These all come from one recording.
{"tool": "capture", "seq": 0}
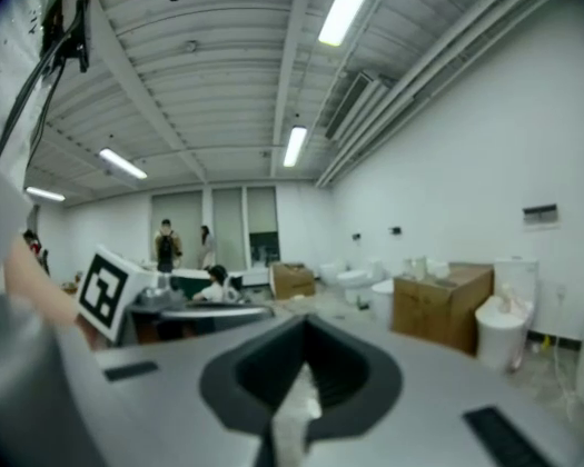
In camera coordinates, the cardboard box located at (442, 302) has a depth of 75 cm.
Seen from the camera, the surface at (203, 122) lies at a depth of 220 cm.
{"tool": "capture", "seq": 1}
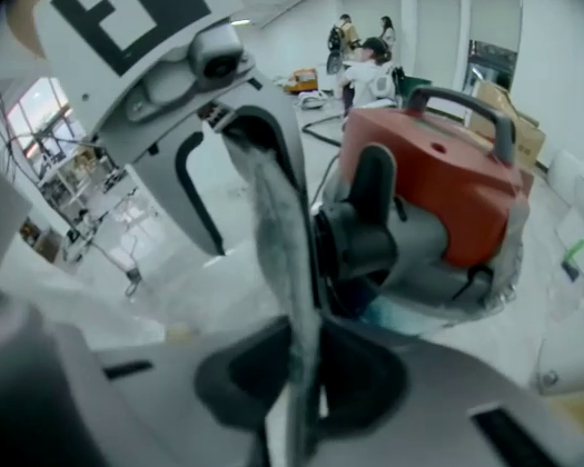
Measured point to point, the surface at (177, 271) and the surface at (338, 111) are 241 cm apart.
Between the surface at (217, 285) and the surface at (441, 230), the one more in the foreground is the surface at (441, 230).
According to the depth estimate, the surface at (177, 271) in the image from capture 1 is 61 cm from the camera.
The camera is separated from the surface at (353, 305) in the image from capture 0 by 233 cm.
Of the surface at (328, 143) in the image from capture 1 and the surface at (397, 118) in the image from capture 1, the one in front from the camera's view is the surface at (397, 118) in the image from capture 1.
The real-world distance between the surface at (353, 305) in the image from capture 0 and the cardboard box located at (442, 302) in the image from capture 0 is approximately 172 cm.
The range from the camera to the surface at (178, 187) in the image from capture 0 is 403 cm.
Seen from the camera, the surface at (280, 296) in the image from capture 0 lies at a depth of 300 cm.
